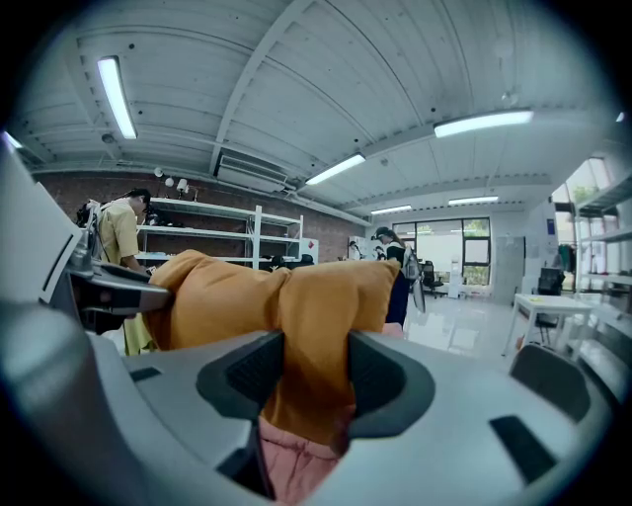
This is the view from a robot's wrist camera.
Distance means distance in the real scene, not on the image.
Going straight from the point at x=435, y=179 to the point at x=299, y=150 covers 2.93 m.
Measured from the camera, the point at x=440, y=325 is 2.17 m away.
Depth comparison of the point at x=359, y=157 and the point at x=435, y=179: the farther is the point at x=435, y=179.
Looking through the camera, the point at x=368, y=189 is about 3.55 m away.
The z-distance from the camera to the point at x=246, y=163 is 2.18 m.
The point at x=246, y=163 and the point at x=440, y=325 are 4.54 m apart.
